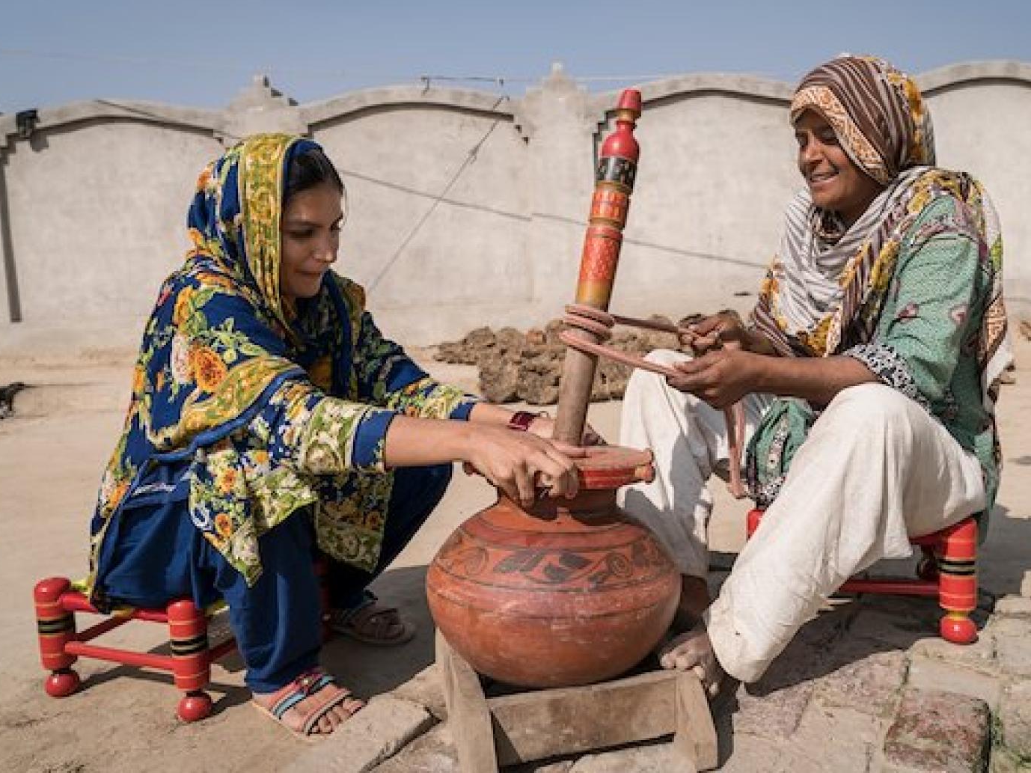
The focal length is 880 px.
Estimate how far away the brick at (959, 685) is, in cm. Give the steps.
Edges: (908, 669), (1000, 692)
Physical size ≈ 24.9 cm
Size in pixels = sqrt((1000 - 908)^2 + (692 - 669)^2) = 95 px
Depth = focal length * physical size / size in pixels = 880 * 24.9 / 95 = 230.7 cm
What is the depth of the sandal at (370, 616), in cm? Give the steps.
Edges: (333, 610), (411, 639)
Physical size ≈ 30.0 cm
Size in pixels = sqrt((411 - 333)^2 + (639 - 610)^2) = 83 px
Depth = focal length * physical size / size in pixels = 880 * 30.0 / 83 = 318.1 cm
